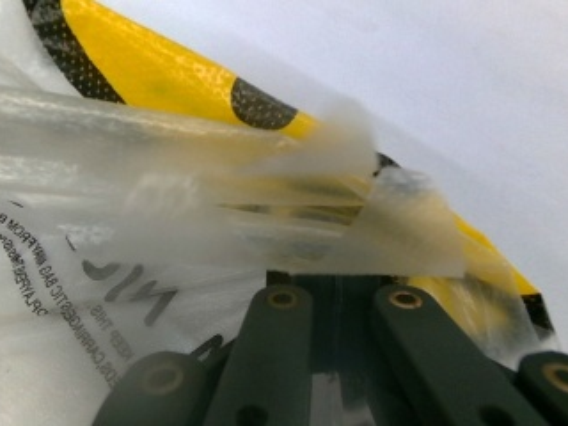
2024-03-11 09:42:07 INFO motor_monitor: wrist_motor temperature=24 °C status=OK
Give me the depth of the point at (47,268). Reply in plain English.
Seen from the camera, the point at (47,268) lies at a depth of 10.3 cm.
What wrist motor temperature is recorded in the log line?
24 °C
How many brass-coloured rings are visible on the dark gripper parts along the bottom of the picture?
Four brass-coloured rings are visible.
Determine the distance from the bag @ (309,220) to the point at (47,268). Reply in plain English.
The bag @ (309,220) and the point at (47,268) are 7.2 cm apart.
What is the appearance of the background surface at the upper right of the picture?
A plain white surface
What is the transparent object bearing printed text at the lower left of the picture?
A clear plastic bag
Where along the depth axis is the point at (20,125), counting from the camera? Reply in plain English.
The camera is separated from the point at (20,125) by 10.8 cm.
